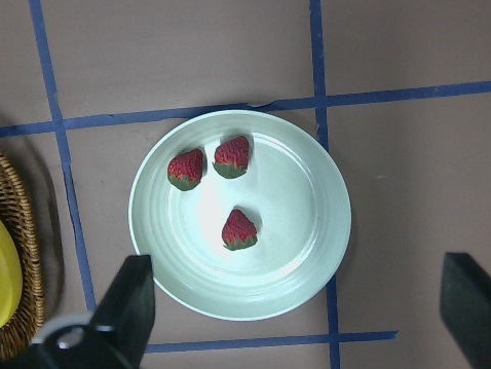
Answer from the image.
quick check: the plate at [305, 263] left or right of the tool tip Answer: right
Looking at this photo, what's the depth of the plate? I need it in inches. Number only. Answer: 17.8
